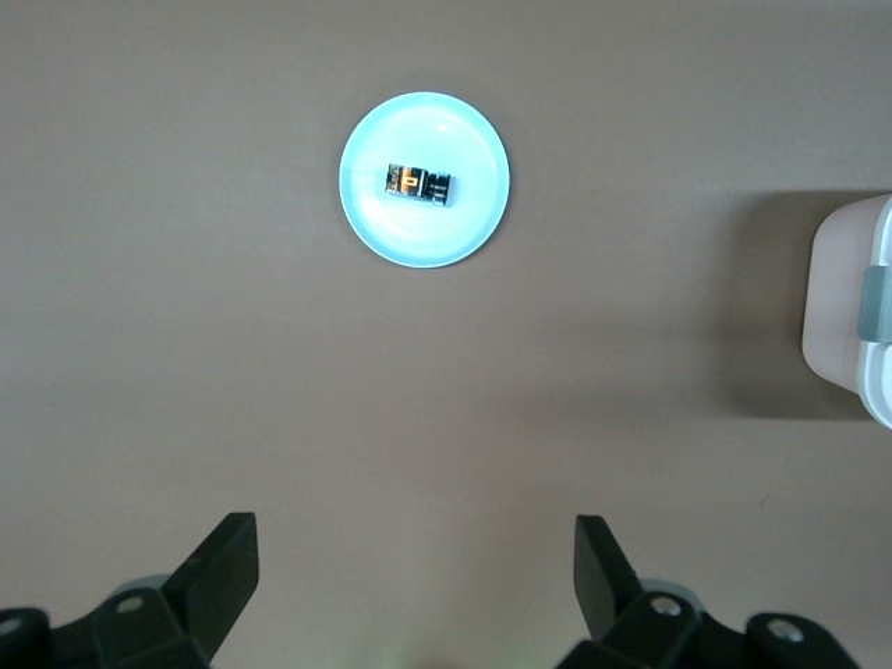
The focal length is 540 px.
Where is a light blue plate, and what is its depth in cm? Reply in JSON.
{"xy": [428, 131], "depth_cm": 58.6}
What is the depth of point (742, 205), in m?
0.59
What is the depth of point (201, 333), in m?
0.64
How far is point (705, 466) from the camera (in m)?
0.64
